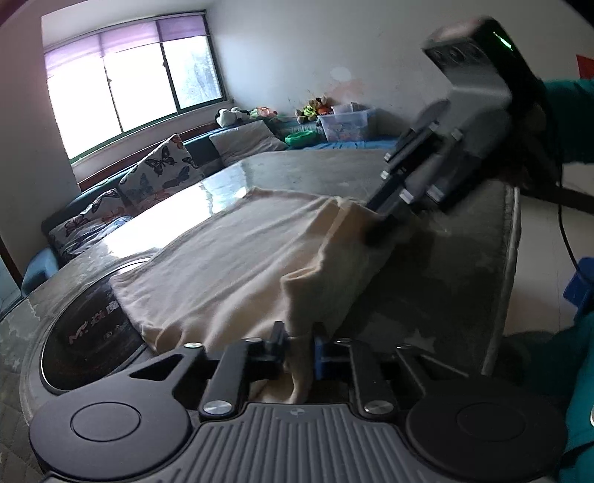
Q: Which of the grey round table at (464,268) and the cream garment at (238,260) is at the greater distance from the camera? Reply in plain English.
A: I think the cream garment.
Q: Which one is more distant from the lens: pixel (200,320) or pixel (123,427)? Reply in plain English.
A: Pixel (200,320), I'd say.
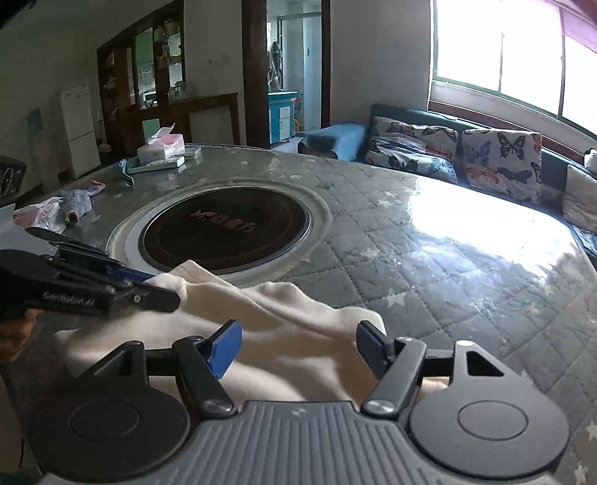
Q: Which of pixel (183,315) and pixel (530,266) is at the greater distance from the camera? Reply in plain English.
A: I think pixel (530,266).
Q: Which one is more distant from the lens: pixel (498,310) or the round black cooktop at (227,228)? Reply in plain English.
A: The round black cooktop at (227,228), I'd say.
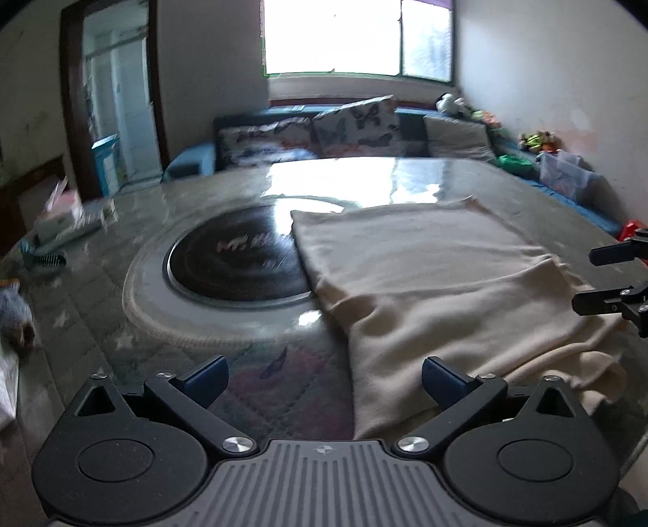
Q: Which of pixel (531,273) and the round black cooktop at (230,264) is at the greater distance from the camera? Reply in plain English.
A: I think the round black cooktop at (230,264).
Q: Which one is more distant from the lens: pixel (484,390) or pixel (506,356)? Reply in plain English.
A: Pixel (506,356), I'd say.
